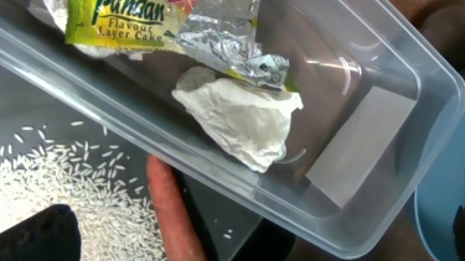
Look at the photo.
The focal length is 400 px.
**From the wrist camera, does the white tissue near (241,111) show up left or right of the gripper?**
left

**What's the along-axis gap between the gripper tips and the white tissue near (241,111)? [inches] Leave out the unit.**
6.2

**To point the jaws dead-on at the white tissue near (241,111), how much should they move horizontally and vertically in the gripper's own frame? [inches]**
0.6 left; 2.4 down

